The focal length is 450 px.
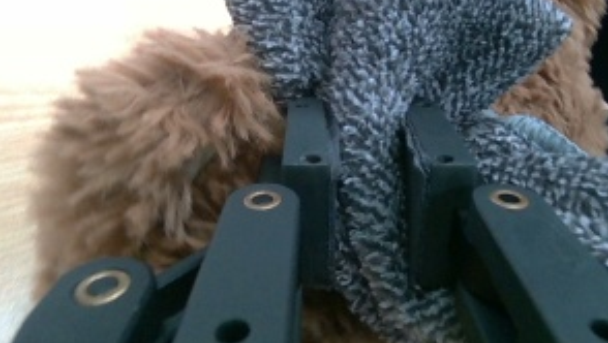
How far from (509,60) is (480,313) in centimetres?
6.1

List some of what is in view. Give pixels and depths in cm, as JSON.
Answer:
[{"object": "teddy bear", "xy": [149, 131], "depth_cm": 10.2}, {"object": "grey knitted cloth", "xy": [379, 79], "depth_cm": 9.7}]

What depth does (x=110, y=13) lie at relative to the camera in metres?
0.250

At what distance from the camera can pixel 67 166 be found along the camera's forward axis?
0.106 metres

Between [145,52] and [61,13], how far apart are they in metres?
0.166

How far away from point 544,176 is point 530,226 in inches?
1.21

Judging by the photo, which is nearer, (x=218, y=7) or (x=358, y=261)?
(x=358, y=261)

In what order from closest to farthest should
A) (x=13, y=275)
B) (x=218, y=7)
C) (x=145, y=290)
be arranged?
(x=145, y=290) < (x=13, y=275) < (x=218, y=7)

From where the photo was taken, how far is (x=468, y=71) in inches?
4.14

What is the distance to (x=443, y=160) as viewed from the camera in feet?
0.276

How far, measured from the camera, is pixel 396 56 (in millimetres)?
97

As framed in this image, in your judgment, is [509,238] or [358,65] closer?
[509,238]

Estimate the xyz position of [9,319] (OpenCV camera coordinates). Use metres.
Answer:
(-0.092, 0.046, 0.149)

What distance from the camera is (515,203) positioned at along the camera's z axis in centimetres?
7.7

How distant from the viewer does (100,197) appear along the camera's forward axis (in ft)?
0.346

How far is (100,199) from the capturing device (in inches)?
4.15

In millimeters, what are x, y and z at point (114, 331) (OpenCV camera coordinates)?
(-22, 19, 56)

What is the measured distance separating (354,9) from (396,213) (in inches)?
1.81
